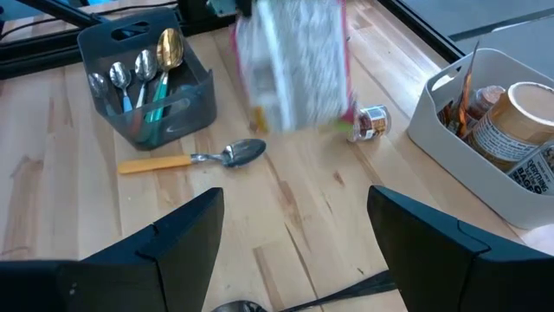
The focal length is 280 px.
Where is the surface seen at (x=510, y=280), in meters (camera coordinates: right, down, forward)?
(0.046, 0.025, 0.054)

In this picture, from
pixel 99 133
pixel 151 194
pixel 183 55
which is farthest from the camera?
pixel 183 55

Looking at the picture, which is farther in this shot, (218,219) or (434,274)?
(218,219)

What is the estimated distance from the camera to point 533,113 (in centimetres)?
25.3

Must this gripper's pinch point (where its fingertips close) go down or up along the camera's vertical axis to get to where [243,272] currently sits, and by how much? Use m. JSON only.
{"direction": "down", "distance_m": 0.103}

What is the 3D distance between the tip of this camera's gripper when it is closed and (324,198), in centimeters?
23.3

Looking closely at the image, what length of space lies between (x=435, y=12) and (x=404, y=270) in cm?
250.1

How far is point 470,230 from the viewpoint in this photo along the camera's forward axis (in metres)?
0.072

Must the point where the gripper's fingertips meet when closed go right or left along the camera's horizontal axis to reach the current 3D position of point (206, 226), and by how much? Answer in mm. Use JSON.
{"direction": "left", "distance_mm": 32}

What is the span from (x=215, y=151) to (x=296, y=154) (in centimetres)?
10.7

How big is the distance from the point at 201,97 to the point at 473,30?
2273 millimetres

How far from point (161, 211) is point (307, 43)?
246 millimetres

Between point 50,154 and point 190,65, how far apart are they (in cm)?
23.2

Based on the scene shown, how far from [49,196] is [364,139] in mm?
405

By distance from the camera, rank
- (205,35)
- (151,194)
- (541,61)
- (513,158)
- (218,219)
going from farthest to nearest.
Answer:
(541,61), (205,35), (151,194), (513,158), (218,219)

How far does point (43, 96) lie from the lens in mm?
438

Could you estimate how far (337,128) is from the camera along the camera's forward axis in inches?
15.43

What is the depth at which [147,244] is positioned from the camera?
0.063 m

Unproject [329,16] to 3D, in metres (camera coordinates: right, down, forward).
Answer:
(0.041, -0.106, 0.214)

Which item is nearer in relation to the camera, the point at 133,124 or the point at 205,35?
the point at 133,124

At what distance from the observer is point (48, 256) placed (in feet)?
0.986

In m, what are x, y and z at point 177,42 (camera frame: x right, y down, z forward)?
(-0.146, -0.167, 0.419)

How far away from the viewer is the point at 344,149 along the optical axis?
37.3 centimetres

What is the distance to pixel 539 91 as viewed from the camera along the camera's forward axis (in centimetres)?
26.9

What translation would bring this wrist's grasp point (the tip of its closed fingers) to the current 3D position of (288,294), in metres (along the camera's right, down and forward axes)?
(0.002, 0.120, 0.169)

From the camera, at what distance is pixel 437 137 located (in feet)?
1.077

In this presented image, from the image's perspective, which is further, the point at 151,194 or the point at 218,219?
the point at 151,194
